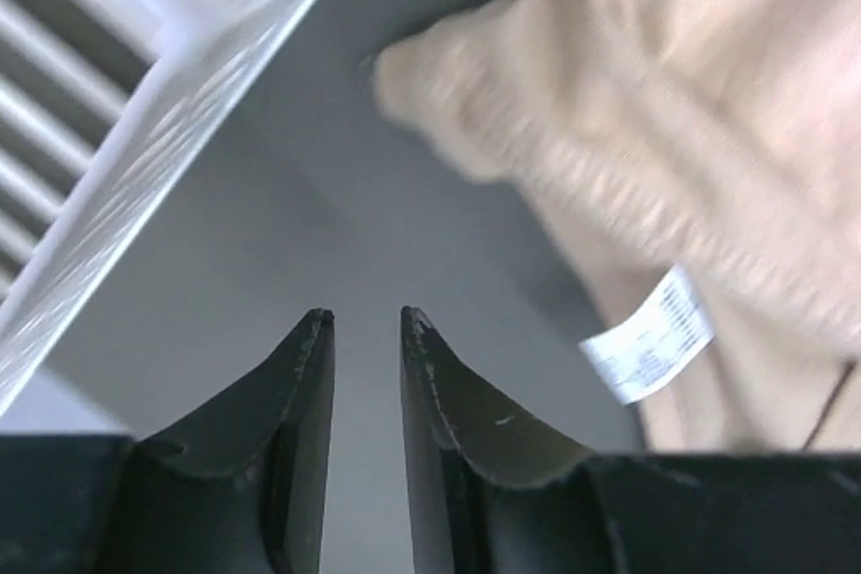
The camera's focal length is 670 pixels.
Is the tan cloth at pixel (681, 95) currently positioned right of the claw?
yes
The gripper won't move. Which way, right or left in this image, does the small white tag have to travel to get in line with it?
left
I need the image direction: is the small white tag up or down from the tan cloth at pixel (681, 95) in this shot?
down
